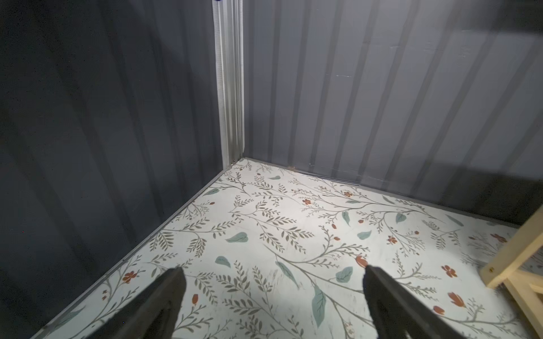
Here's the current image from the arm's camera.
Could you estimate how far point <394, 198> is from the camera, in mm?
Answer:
Somewhere near 382 mm.
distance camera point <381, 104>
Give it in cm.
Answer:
It's roughly 36.8 cm from the lens.
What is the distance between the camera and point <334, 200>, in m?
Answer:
I'd say 0.366 m.
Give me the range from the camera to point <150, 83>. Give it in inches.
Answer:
Its depth is about 10.3 in.
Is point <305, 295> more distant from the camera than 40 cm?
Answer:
no
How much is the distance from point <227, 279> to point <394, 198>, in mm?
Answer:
It comes to 344 mm.
